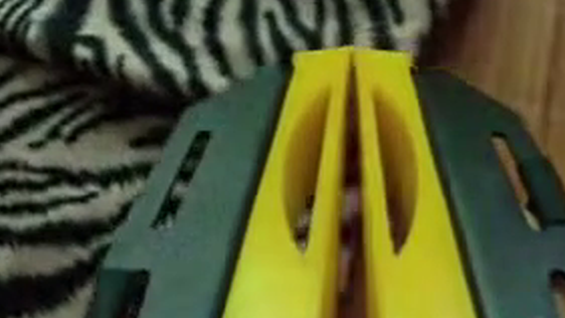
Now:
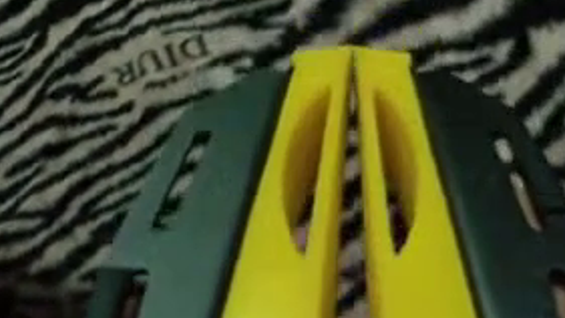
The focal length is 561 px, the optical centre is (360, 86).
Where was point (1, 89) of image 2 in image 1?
out of view
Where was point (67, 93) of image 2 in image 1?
out of view
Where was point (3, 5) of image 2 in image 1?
out of view
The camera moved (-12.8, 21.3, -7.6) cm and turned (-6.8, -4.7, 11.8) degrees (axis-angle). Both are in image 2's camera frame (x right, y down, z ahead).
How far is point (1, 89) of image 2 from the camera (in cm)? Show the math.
In image 1: out of view, so can't triangulate
Estimated depth ≈ 29.8 cm
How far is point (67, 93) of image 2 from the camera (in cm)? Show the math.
In image 1: out of view, so can't triangulate
Estimated depth ≈ 28.3 cm
